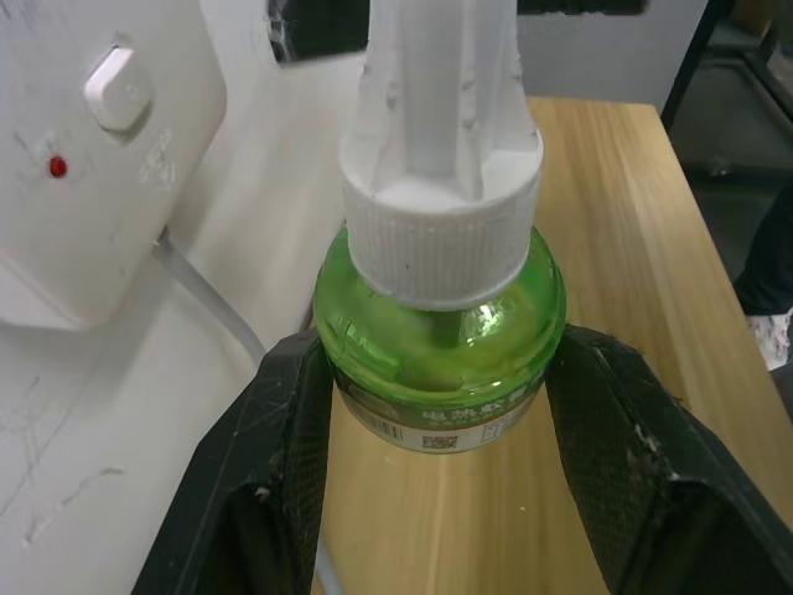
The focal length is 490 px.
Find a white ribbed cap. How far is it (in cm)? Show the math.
Location: (441, 149)
Opposite edges: (341, 154), (542, 154)
Apparent size = 542 − 341 = 201 px
True size ≈ 2.4 cm
Distance from the camera = focal length × true size / apparent size = 490 × 2.4 / 201 = 5.9 cm
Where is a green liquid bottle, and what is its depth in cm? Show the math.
Location: (439, 383)
Opposite edges: (322, 341), (558, 341)
Apparent size = 558 − 322 = 236 px
True size ≈ 3.8 cm
Distance from the camera = focal length × true size / apparent size = 490 × 3.8 / 236 = 7.9 cm
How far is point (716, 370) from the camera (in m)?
0.30
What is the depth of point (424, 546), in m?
0.24
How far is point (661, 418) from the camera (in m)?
0.06
